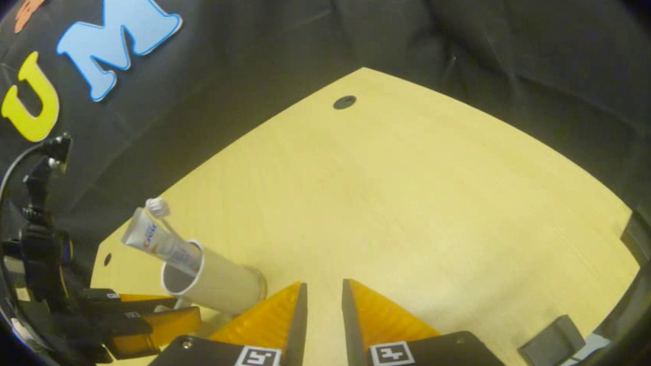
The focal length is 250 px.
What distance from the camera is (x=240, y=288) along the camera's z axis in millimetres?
238

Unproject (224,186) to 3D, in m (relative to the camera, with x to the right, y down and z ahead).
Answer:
(-0.210, 0.005, 0.501)

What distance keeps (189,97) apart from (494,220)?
656 millimetres

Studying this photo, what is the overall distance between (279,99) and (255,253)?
1.503ft

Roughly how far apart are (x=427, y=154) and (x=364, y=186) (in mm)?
104

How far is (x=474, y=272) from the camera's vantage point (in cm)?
20.3

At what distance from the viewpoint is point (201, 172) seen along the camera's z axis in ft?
1.985

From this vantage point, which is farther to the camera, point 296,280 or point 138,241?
point 296,280

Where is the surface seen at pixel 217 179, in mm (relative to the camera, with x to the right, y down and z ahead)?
(-244, -13, 540)

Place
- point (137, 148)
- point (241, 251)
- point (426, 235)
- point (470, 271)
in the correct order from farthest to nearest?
point (137, 148) > point (241, 251) > point (426, 235) > point (470, 271)

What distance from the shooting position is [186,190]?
0.573 meters

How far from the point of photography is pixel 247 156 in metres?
0.550

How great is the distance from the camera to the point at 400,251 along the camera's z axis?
257 mm

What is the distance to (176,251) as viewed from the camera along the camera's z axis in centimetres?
19.0

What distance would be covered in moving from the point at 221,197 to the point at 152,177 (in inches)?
13.88

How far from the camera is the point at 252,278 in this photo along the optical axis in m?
0.270

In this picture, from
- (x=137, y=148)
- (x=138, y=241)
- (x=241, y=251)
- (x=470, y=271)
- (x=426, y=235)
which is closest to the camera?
(x=138, y=241)

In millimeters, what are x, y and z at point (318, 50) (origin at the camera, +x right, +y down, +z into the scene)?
(-12, -379, 564)

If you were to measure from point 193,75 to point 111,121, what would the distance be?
278mm

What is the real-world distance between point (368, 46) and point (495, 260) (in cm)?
61.6

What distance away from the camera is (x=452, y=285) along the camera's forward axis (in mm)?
205

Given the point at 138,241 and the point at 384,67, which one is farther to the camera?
the point at 384,67

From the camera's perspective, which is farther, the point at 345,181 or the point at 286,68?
the point at 286,68
